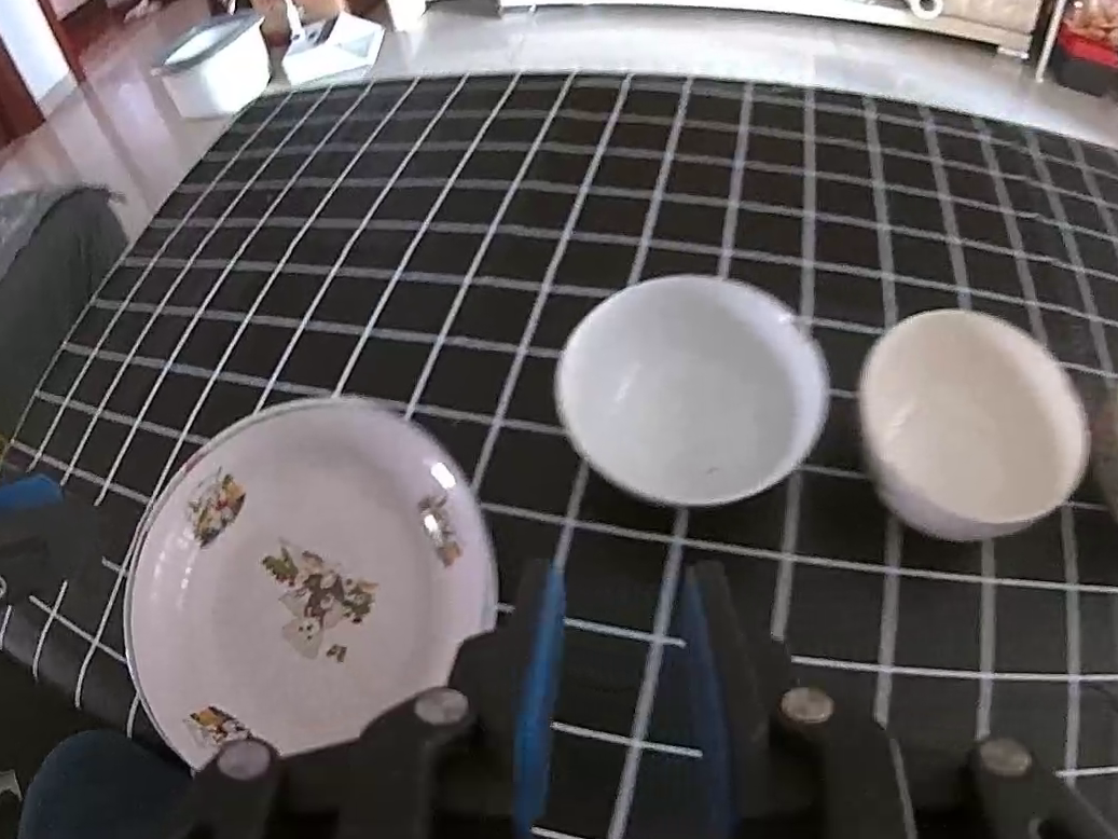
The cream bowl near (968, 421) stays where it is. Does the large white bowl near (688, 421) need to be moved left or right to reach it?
Right.

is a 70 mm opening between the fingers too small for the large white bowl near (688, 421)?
Yes.

